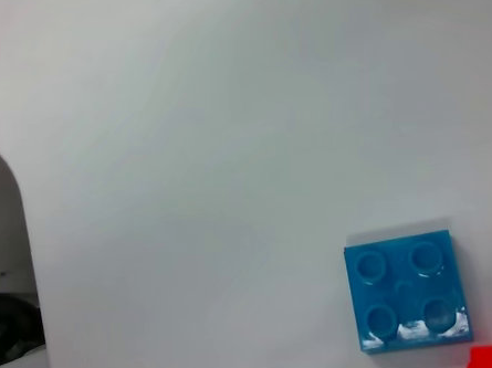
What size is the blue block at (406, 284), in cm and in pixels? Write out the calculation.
True span ≈ 3.2 cm
Endpoints: (397, 237), (418, 348)
Apparent span = √((418 − 397)² + (348 − 237)²) = 113 px
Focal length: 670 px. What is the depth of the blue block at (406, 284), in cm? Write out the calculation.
Depth = focal length × true span ÷ apparent span = 670 × 3.2 ÷ 113 = 19.0 cm
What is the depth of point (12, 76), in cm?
28.8
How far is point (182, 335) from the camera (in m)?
0.23
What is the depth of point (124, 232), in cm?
24.7
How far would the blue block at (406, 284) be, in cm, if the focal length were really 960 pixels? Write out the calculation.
Depth = focal length × true span ÷ apparent span = 960 × 3.2 ÷ 113 = 27.2 cm
